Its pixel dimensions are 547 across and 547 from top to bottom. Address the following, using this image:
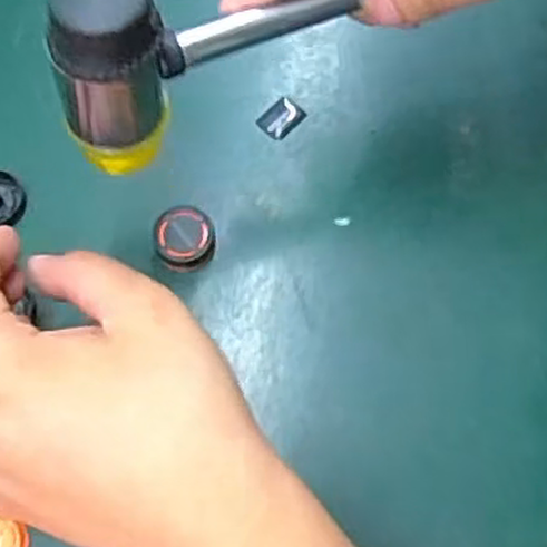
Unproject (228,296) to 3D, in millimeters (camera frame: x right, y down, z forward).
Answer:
(-19, 10, 373)

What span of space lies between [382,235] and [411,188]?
0.026 meters

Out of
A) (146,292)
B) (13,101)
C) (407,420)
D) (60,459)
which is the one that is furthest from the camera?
(13,101)

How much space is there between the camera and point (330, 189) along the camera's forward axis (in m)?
0.391

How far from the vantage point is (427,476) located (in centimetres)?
35.1

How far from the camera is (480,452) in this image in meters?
0.354

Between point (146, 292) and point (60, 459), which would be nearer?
point (60, 459)

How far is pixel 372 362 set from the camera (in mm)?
369

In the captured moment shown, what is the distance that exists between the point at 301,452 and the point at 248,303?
2.57 inches

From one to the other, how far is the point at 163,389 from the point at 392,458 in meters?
0.130

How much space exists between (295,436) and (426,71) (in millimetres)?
175

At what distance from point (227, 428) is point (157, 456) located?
0.023m

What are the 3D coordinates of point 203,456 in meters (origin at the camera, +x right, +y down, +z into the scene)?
(-0.020, 0.053, 0.257)

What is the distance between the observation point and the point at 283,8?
29.2cm

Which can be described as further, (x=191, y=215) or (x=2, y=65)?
(x=2, y=65)

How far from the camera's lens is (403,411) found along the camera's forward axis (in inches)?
14.27

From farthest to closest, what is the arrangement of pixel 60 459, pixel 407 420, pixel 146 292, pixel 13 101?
1. pixel 13 101
2. pixel 407 420
3. pixel 146 292
4. pixel 60 459

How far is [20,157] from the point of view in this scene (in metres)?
0.400

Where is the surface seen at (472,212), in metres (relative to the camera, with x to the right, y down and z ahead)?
(0.089, -0.027, 0.388)

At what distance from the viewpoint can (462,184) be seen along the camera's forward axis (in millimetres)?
392

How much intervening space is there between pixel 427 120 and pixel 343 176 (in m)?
0.047

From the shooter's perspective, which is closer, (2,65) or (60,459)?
(60,459)

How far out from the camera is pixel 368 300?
37.7cm
